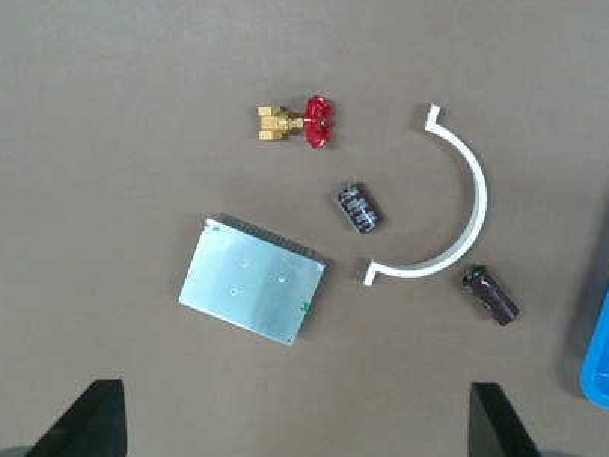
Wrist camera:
For the point at (153, 297) and the point at (534, 18), whose distance to the camera is larger? Answer in a sentence.
Answer: Depth comparison of the point at (153, 297) and the point at (534, 18): the farther is the point at (153, 297).
Distance of the point at (272, 210) relative to the point at (578, 306), in centimeters? Answer in a sentence.
Answer: Measured in 3D, the distance from the point at (578, 306) to the point at (272, 210) is 34.6 centimetres.
Give me the direct distance from the point at (466, 377) to the point at (534, 18). Report lengths in centimeters. Answer in a sentence.
Answer: The point at (534, 18) lies at a distance from the point at (466, 377) of about 38.9 centimetres.
Tell me the distance between the camera and the point at (466, 377). Report lengths in centimeters. Answer in a sentence.
Answer: The point at (466, 377) lies at roughly 65.5 centimetres from the camera.
what depth is the point at (599, 270) at
Report lengths in centimeters. Answer in a sentence.
Answer: From where the picture was taken, the point at (599, 270) is about 60.9 centimetres away.
Judging from the image, how far is the point at (153, 297) from the point at (599, 270), in centimeters? Answer in a sentence.
Answer: The point at (153, 297) and the point at (599, 270) sit about 48.8 centimetres from each other.
